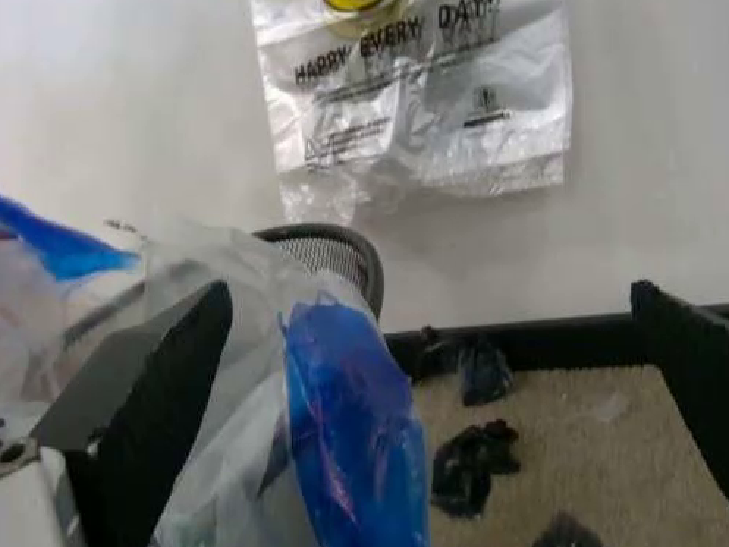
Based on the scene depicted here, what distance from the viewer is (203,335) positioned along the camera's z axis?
0.348ft

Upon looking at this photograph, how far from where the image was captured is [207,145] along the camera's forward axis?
0.641 metres

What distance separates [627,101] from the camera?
1.439 ft

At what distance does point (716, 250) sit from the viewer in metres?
0.452

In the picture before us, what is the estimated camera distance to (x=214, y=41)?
58.3 cm

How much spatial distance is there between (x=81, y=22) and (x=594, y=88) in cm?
64.1

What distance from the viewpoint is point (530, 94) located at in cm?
41.2

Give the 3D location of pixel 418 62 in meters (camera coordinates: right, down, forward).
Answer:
(0.051, -0.147, 0.445)

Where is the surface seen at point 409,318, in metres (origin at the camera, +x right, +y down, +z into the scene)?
(0.059, 0.044, 0.616)

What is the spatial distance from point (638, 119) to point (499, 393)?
0.263 metres

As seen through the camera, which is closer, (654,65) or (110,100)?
(654,65)

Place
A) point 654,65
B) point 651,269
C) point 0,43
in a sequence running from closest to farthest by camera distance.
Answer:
1. point 654,65
2. point 651,269
3. point 0,43

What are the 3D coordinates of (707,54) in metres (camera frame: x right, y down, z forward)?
(0.298, -0.142, 0.404)

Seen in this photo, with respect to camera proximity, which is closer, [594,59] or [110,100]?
[594,59]

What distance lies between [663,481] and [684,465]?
0.024m

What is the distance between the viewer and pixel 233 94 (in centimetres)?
59.8

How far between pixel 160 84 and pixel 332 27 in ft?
0.943

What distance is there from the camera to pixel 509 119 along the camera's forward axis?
424mm

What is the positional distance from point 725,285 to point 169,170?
0.683m

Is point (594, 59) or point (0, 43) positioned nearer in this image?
point (594, 59)

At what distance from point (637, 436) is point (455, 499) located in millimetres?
183

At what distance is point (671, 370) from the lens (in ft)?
0.340

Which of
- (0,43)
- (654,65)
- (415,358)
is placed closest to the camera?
(654,65)
